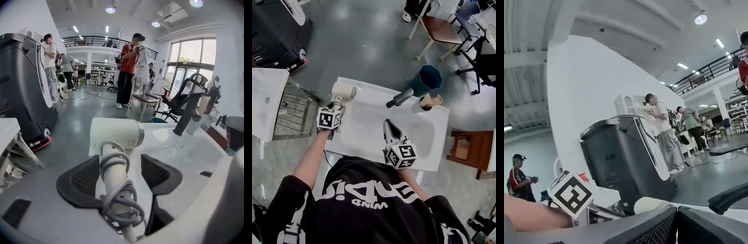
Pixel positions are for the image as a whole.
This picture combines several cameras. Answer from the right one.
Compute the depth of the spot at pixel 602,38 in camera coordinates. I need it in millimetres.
5375 millimetres
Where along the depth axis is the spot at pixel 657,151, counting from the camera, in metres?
1.348 metres
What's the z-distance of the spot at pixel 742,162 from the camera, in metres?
1.159 metres
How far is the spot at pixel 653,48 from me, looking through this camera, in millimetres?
6010 millimetres
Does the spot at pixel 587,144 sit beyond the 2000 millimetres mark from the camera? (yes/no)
No
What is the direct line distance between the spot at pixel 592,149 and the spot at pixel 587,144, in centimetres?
9.7 centimetres
